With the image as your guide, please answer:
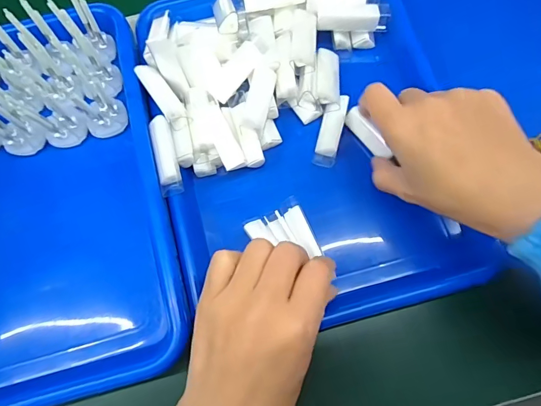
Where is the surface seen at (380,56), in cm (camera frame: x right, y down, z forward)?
(10.6, -14.0, 37.1)

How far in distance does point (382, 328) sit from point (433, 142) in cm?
20.3

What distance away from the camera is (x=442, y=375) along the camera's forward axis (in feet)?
1.111

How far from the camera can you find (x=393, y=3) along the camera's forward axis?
14.18 inches

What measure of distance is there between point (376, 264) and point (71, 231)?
291 millimetres

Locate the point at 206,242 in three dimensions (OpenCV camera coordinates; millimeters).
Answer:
(-55, 34, 333)

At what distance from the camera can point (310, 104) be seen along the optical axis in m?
0.343

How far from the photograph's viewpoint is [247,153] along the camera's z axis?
0.335 metres

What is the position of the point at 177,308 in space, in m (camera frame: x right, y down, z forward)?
(-0.068, 0.077, 0.284)

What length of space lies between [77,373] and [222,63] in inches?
10.90

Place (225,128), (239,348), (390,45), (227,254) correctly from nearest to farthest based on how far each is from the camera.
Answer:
1. (239,348)
2. (227,254)
3. (225,128)
4. (390,45)

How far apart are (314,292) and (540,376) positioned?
0.701 ft

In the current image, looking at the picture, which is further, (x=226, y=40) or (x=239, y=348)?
(x=226, y=40)

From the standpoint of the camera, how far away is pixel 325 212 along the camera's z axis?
0.339 meters

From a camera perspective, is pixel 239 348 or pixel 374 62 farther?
pixel 374 62

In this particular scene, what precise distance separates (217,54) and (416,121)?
0.606 feet

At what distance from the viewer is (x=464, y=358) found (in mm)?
341

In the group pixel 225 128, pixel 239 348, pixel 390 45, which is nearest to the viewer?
pixel 239 348

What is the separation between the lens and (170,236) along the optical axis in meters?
0.306

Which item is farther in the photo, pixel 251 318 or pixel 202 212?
pixel 202 212

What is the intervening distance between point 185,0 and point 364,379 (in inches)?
15.54

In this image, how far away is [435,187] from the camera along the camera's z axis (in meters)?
0.255

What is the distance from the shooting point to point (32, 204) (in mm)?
373
